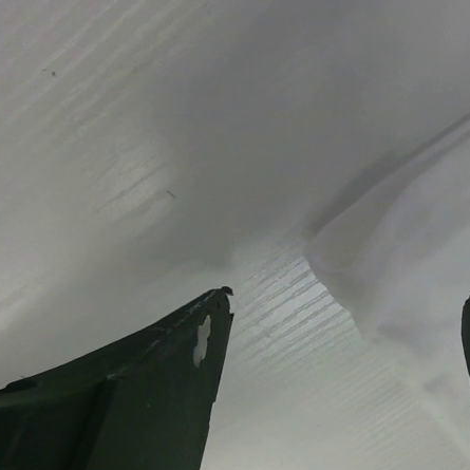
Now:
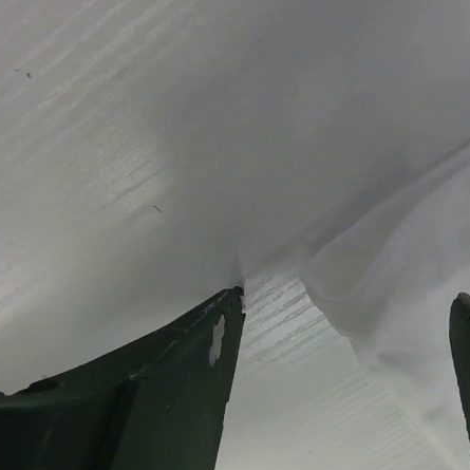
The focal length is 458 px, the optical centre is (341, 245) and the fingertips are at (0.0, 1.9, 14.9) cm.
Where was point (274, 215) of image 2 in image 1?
[277, 198]
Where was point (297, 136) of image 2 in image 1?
[295, 125]
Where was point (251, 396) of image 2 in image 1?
[261, 371]
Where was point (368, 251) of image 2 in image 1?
[366, 228]
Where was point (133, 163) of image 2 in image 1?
[148, 152]
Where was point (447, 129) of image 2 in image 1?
[435, 113]
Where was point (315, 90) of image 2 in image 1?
[310, 81]
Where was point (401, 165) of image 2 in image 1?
[394, 148]
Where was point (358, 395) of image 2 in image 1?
[362, 367]
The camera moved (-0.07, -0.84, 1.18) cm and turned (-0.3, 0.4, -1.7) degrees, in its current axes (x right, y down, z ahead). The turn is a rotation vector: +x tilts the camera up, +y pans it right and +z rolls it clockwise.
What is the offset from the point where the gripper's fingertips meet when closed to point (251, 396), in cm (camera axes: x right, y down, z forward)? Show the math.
In image 1: (261, 371)
Lens distortion: small
Without the rotation = (261, 371) rotated by (0.3, -0.4, 1.7) degrees = (254, 366)
Shift in y = 366 − 396 = -30 px
Pixels from centre = 366 − 245 = 121 px
Depth = (focal length × move down − pixels from centre × move ahead) ÷ shift = (458 × (-0.84) − 121 × 1.18) ÷ (-30) = (-384.72 − 142.78) ÷ (-30) = -527.5 ÷ (-30) = 17.6 cm
Right of the camera = (x − centre x) × depth ÷ focal length = (251 − 341) × 17.6 ÷ 458 = -3.5 cm
Down from the camera = (y − centre y) × depth ÷ focal length = (396 − 245) × 17.6 ÷ 458 = 5.8 cm
Offset = (right, down, depth) − fingertips = (-3.5, 5.8, 17.6) − (0.0, 1.9, 14.9) = (-3.5, 3.9, 2.7) cm
Between the fingers? no
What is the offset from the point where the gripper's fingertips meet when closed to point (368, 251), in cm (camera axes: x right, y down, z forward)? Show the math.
In image 1: (366, 228)
Lens distortion: small
Without the rotation = (366, 228) rotated by (0.3, -0.4, 1.7) degrees = (363, 226)
Shift in y = 226 − 251 = -25 px
Pixels from centre = 226 − 245 = -19 px
Depth = (focal length × move down − pixels from centre × move ahead) ÷ shift = (458 × (-0.84) − (-19) × 1.18) ÷ (-25) = (-384.72 − (-22.42)) ÷ (-25) = -362.3 ÷ (-25) = 14.5 cm
Right of the camera = (x − centre x) × depth ÷ focal length = (368 − 341) × 14.5 ÷ 458 = 0.9 cm
Down from the camera = (y − centre y) × depth ÷ focal length = (251 − 245) × 14.5 ÷ 458 = 0.2 cm
Offset = (right, down, depth) − fingertips = (0.9, 0.2, 14.5) − (0.0, 1.9, 14.9) = (0.9, -1.7, -0.4) cm
Between the fingers? maybe
